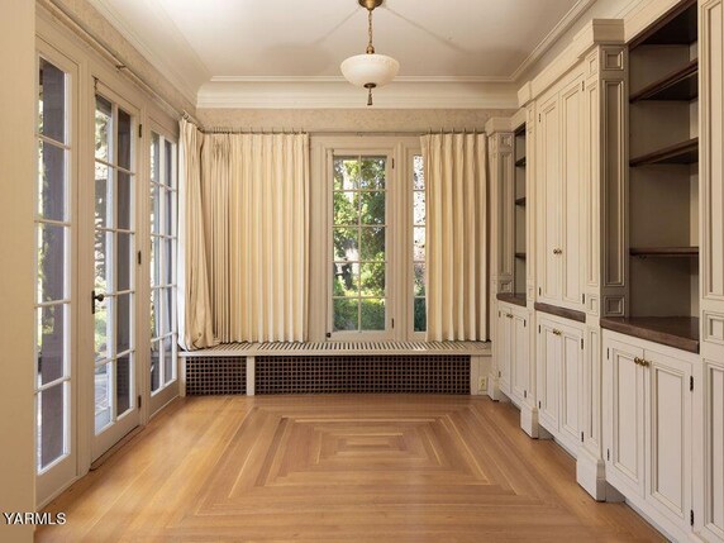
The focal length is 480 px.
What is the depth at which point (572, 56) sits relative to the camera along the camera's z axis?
2677 mm

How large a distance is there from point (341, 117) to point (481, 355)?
8.32 feet

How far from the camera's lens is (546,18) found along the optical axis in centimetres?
328

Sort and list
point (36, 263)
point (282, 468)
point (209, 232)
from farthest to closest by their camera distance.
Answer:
point (209, 232) > point (282, 468) > point (36, 263)

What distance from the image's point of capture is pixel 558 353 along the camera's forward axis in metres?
2.97

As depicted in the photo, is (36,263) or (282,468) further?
(282,468)

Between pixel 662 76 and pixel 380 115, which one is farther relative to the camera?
pixel 380 115

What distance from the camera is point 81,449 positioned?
2.65 m

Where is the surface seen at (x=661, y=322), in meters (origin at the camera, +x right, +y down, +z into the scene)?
(1.41, 0.24, 2.32)

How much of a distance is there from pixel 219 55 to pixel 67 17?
4.97ft

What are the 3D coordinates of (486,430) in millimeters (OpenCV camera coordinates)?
(878, 1124, 3432)

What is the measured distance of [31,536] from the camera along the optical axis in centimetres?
120

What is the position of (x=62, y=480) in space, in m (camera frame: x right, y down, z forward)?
(-1.55, 1.08, 2.49)

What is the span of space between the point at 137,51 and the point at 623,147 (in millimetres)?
3097

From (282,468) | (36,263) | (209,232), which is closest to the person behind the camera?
(36,263)

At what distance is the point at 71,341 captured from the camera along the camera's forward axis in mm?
2529

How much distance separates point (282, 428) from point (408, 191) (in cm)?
243

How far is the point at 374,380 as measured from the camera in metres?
4.33

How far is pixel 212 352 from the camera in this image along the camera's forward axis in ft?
13.8

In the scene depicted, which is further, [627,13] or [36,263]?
[627,13]

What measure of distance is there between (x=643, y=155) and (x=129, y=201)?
3.08 meters

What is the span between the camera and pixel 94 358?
2.76 meters

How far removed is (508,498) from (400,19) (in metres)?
3.00
